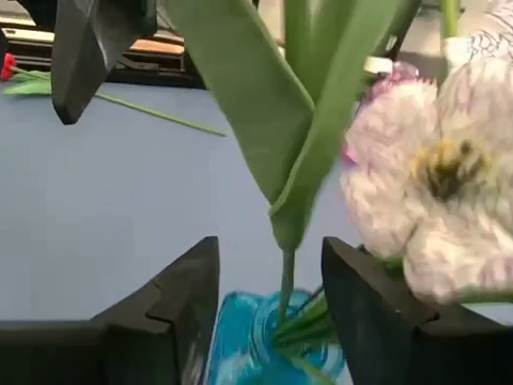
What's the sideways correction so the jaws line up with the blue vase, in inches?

left: 0.3

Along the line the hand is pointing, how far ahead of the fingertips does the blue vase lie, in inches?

1.3

